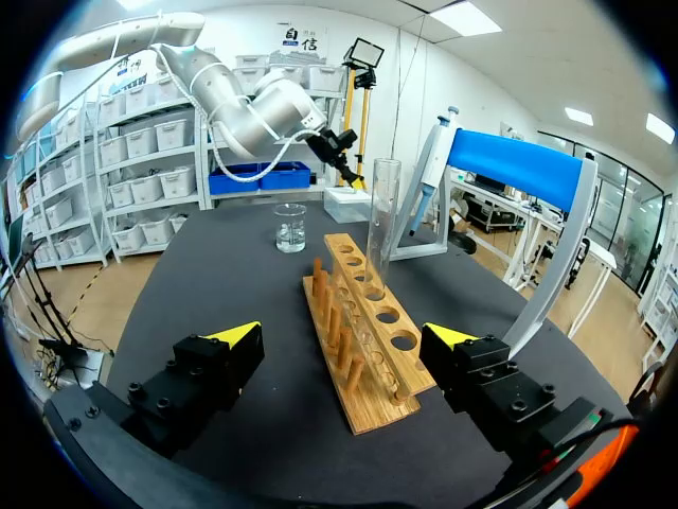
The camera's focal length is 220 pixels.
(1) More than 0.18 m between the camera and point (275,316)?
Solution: Yes
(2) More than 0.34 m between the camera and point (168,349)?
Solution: No
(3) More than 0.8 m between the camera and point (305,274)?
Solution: No
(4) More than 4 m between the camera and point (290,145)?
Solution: No
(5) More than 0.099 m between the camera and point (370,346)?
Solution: Yes
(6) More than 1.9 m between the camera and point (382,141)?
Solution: Yes
